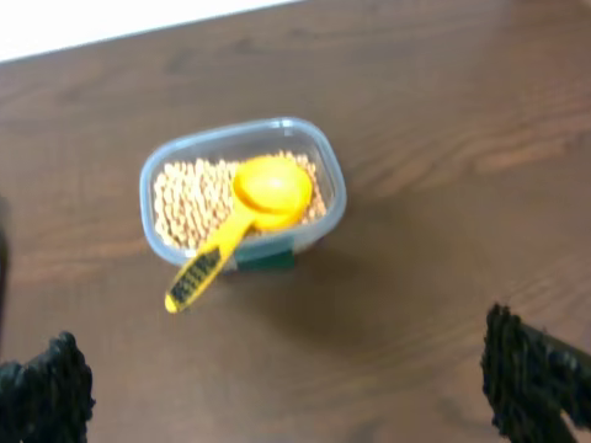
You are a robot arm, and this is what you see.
Of point (438, 235) and point (308, 191), the camera is closer to point (308, 191).
Of point (521, 300) and point (381, 192), the camera is closer to point (521, 300).
Of point (123, 399) and point (522, 362), the camera is closer to point (522, 362).
Point (353, 320) appears at a camera distance of 332 mm.
